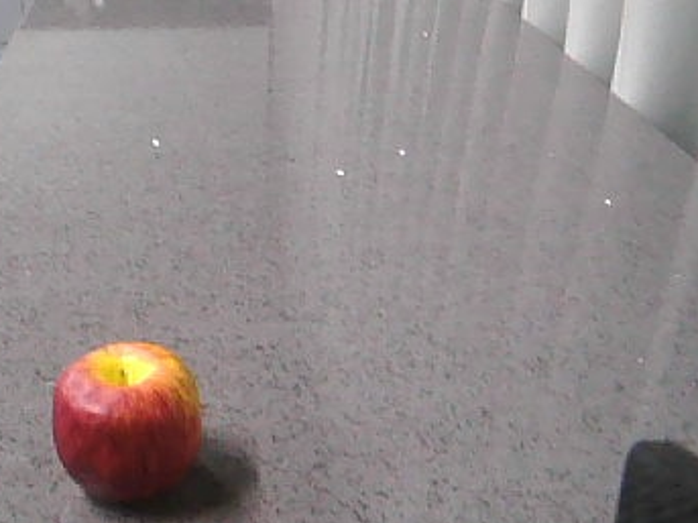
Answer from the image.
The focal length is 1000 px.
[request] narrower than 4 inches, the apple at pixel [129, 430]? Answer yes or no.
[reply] yes
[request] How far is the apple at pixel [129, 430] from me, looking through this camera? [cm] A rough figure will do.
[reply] 45 centimeters
